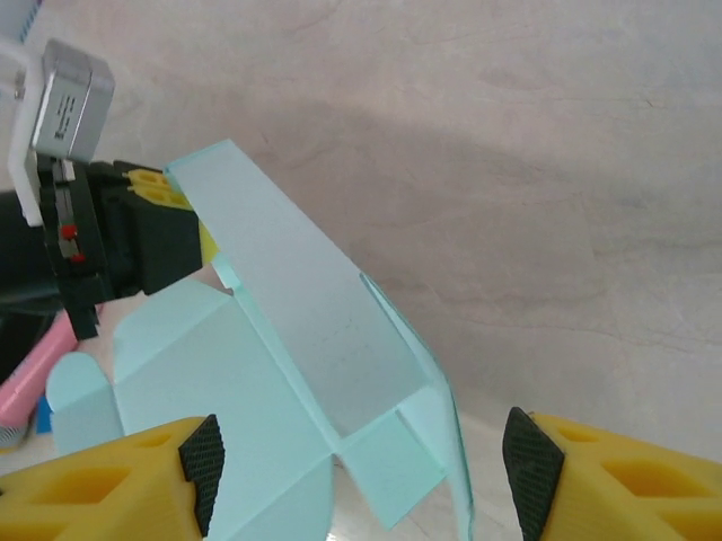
> How far away from the viewer does the paper box near [306, 327] sit?
1: 4 cm
2: 28 cm
3: 15 cm
4: 8 cm
3
> Estimate the distance from the camera to the spot at [358, 246].
1: 60 cm
2: 31 cm
2
> What distance is the spot at [547, 154] from the camera at?
1: 54 cm
2: 14 cm
3: 27 cm
4: 108 cm
3
> Quick sanity check: the spot at [150, 231] more than 12 cm out from the camera?
1: No
2: Yes
2
